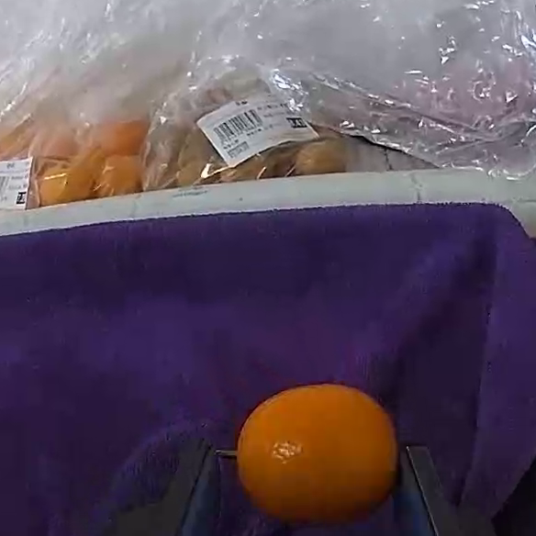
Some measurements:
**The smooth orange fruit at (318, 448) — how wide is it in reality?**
3.1 cm

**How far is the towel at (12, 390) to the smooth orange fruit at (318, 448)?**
15.3 cm

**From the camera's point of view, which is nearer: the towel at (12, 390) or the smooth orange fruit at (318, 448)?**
The smooth orange fruit

